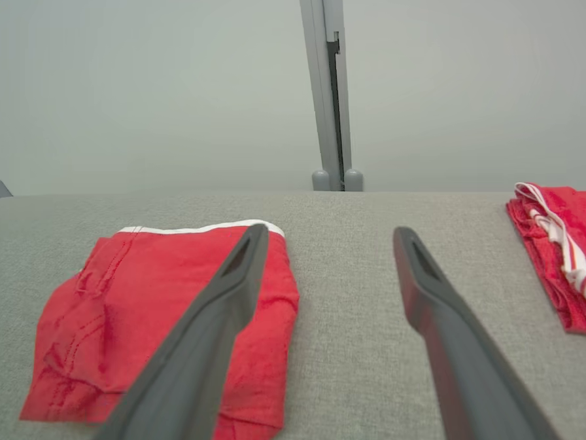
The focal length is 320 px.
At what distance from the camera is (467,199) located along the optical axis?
0.346 meters

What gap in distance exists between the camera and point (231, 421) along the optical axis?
17.9cm

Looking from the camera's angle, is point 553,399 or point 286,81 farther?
point 286,81

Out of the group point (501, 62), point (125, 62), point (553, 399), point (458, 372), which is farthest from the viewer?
point (125, 62)

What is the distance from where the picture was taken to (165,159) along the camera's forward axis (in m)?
0.784

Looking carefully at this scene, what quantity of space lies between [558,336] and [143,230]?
329 millimetres

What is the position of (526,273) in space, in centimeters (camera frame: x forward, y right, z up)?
(23.6, 18.7, -4.3)

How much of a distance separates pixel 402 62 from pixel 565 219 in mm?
382

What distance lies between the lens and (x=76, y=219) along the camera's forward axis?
439mm

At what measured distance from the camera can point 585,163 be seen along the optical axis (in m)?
0.521

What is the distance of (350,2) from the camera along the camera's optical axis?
0.494m

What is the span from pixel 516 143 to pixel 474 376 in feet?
2.075

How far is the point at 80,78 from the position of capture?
2.350 feet

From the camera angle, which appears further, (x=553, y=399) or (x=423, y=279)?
(x=553, y=399)

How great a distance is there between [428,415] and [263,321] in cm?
11.2

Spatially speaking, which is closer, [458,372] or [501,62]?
[458,372]

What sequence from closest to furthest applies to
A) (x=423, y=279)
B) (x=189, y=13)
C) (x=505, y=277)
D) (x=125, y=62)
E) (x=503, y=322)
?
1. (x=423, y=279)
2. (x=503, y=322)
3. (x=505, y=277)
4. (x=189, y=13)
5. (x=125, y=62)

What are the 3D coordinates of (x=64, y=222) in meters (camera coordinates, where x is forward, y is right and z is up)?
(0.434, -0.284, -0.003)

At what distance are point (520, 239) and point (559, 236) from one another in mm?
37

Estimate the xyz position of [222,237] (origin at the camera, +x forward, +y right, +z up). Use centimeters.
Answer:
(27.9, -5.8, -1.4)

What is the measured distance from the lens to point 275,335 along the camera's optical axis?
20.3 cm

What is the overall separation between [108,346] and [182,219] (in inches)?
8.38

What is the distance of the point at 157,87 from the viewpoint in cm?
67.8
